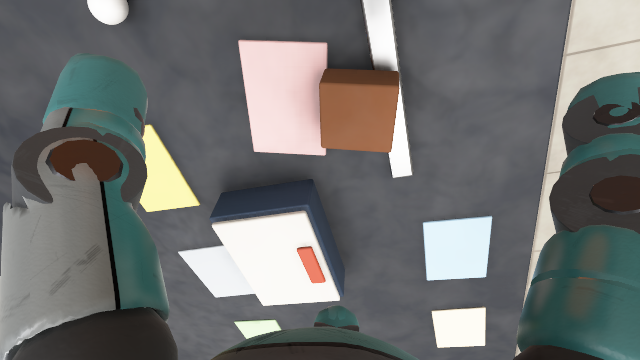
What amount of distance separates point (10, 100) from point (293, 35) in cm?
24.0

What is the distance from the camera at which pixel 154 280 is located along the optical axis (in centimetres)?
6.5

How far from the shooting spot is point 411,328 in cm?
44.4

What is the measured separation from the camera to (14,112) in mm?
287

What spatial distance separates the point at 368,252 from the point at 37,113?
0.319m

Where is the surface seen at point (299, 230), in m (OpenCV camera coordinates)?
(-0.017, 0.042, 0.286)

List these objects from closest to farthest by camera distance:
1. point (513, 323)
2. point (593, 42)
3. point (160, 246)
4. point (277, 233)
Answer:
1. point (277, 233)
2. point (160, 246)
3. point (513, 323)
4. point (593, 42)

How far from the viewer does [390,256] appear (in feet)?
1.178

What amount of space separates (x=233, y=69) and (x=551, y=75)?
21.5 cm

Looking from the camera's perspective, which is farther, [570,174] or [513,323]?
[513,323]

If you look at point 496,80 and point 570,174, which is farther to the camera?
point 496,80

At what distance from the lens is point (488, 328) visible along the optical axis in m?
0.428

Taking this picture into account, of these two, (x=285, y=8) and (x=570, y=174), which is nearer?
(x=570, y=174)

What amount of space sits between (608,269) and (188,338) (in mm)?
569

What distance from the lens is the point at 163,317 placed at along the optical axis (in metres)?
0.068

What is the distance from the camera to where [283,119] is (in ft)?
0.869

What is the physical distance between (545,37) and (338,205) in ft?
0.644

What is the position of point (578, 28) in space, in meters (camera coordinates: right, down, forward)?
(0.724, -0.424, 0.973)

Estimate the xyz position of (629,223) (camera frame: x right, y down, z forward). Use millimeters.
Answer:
(54, 8, 60)

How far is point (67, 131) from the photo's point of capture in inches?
2.89

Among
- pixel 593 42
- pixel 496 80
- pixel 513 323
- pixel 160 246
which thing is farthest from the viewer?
pixel 593 42

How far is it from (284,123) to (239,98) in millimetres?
38

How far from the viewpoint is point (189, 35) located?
23.4 cm
